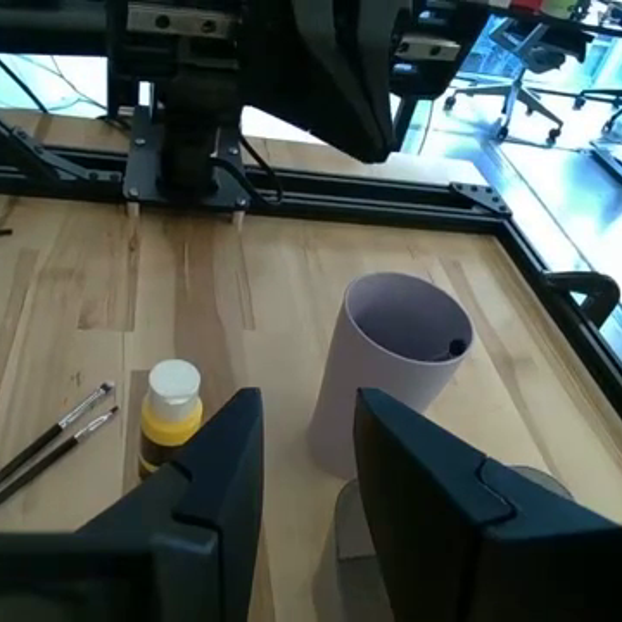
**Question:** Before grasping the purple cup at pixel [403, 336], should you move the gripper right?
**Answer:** yes

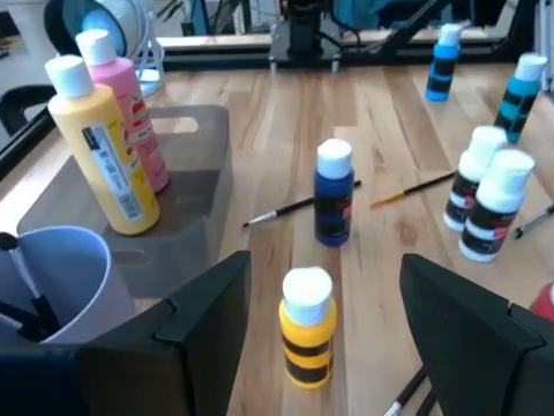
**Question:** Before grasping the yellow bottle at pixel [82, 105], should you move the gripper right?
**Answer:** no

